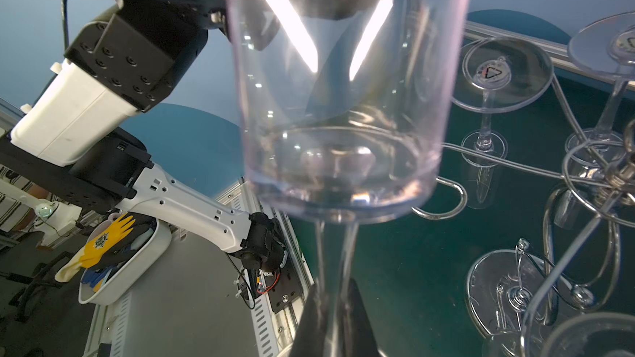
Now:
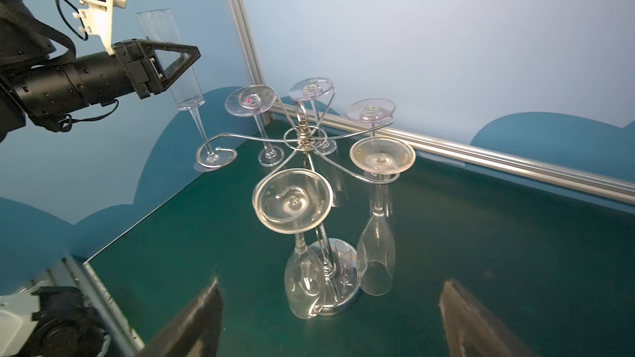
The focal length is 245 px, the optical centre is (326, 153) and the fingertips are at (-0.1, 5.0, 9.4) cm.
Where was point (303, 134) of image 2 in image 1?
[622, 181]
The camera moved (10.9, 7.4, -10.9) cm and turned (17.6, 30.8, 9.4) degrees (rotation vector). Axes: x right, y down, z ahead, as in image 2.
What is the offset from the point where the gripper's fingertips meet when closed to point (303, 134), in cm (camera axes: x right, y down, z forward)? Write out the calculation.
Match in image 1: (622, 181)
Lens distortion: small
Without the rotation = (622, 181) rotated by (-17.6, -30.8, -9.4) degrees = (425, 213)
Parallax in x = 425 - 303 = 122 px
Pixels from centre = 425 - 326 = 99 px
Depth = (focal length × move right - pixels from centre × move ahead) / parallax = (245 × 10.9 - 99 × (-10.9)) / 122 = (2670.5 - (-1079.1)) / 122 = 3749.6 / 122 = 30.7 cm
Right of the camera ≈ -2.8 cm
Down from the camera ≈ -2.2 cm
Offset = (right, down, depth) - fingertips = (-2.8, -2.2, 30.7) - (-0.1, 5.0, 9.4) = (-2.7, -7.2, 21.3) cm
Is that point where the fingertips would close? no
